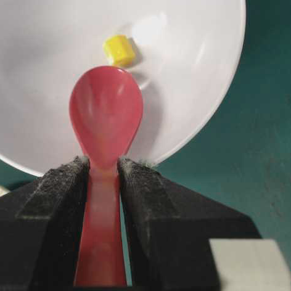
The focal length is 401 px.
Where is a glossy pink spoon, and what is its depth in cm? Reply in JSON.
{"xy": [105, 115], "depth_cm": 19.4}
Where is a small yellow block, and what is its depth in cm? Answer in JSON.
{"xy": [118, 50], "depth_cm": 22.6}
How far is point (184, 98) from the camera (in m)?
0.208
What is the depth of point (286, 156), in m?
0.240
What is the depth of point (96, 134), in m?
0.187
